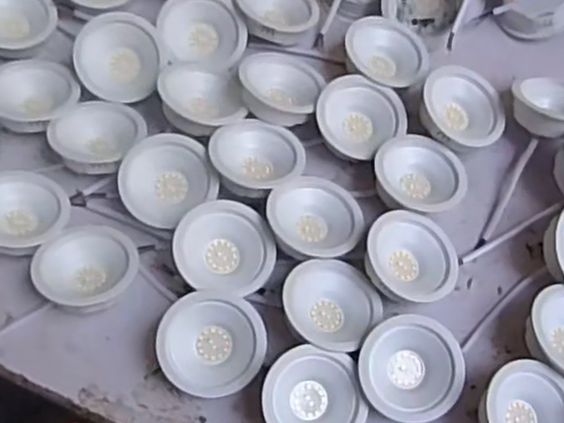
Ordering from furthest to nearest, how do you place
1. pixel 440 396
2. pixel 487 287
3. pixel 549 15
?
pixel 549 15 → pixel 487 287 → pixel 440 396

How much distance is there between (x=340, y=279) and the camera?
0.50 m

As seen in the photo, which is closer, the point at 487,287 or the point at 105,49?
the point at 487,287

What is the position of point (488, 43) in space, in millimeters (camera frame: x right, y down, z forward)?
(187, -151, 633)

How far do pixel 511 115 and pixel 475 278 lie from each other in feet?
0.47

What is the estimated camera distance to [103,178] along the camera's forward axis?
57.8cm

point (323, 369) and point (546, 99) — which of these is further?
point (546, 99)

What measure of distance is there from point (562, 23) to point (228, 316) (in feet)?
1.26

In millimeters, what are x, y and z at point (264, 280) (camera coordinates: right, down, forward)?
(-12, 51, 507)

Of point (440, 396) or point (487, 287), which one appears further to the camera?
point (487, 287)

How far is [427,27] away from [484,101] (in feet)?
0.32

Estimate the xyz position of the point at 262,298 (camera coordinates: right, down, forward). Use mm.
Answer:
(-14, 65, 515)

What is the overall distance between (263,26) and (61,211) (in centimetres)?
22.5

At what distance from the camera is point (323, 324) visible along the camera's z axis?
49.6 cm

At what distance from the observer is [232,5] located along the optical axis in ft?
2.00

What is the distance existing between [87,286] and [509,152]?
1.143 feet

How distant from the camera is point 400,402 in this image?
0.47 metres

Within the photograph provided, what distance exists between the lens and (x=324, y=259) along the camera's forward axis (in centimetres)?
50.2

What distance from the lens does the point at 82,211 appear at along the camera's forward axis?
1.839ft

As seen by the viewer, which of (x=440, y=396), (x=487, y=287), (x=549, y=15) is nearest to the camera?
(x=440, y=396)

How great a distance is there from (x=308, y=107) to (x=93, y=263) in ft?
0.67

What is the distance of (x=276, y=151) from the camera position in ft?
1.84

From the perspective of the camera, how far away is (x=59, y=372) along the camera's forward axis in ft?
1.67
